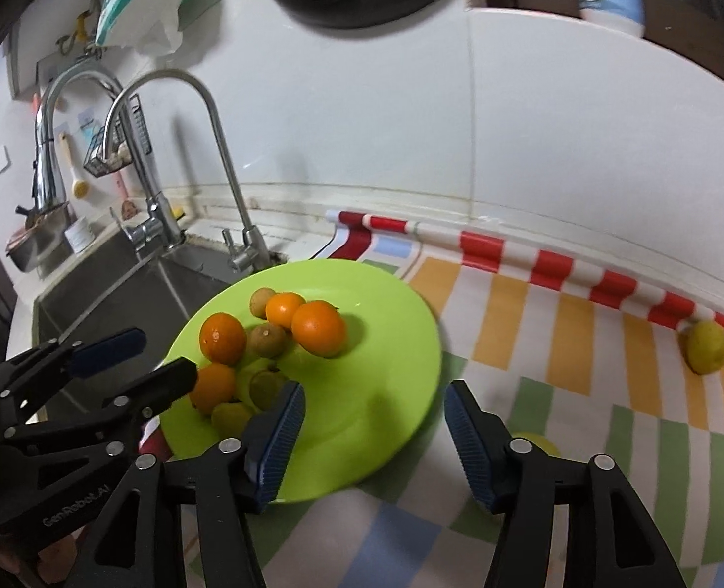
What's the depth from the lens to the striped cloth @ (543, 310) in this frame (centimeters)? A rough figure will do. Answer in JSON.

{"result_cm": 23}

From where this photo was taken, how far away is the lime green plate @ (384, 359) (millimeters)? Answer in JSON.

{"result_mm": 207}

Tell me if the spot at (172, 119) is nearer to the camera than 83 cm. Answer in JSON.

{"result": true}

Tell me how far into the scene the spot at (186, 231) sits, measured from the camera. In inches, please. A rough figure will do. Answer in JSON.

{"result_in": 20}

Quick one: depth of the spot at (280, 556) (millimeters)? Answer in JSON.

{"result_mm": 117}

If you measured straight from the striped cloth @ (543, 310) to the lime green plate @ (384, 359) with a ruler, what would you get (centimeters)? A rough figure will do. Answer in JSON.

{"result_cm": 15}

